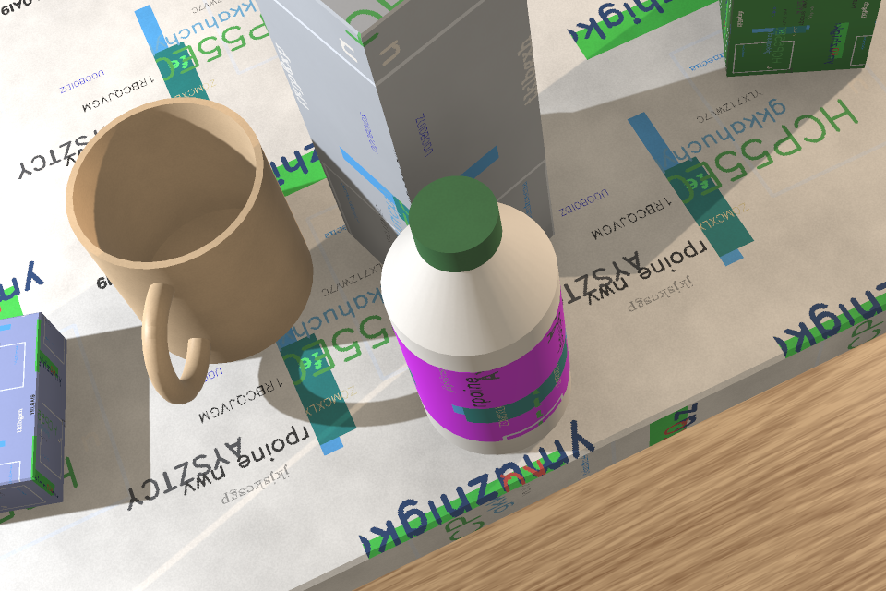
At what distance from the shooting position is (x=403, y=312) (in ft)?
1.442

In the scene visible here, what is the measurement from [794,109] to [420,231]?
0.246m

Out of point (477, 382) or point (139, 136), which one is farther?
point (139, 136)

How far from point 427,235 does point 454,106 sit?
0.181 ft

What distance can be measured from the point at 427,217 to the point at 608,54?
0.754ft

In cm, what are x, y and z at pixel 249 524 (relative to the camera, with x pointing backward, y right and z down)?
(-51.9, -8.0, 9.5)

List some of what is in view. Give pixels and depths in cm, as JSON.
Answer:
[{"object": "mug", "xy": [176, 208], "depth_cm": 57.8}]

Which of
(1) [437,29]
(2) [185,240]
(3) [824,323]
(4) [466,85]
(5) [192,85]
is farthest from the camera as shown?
(5) [192,85]

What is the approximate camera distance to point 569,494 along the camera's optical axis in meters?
1.442

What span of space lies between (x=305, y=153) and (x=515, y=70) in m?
0.180

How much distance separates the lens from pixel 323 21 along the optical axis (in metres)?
0.397

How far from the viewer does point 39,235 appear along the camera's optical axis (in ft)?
1.980

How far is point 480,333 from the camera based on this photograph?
0.431 metres

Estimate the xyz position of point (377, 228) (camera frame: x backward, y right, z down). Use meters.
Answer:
(-0.529, -0.028, -0.028)

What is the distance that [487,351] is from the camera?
434 mm

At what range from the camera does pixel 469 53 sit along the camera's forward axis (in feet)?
1.391

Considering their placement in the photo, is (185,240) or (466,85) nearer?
(466,85)

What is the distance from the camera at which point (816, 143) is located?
0.567m
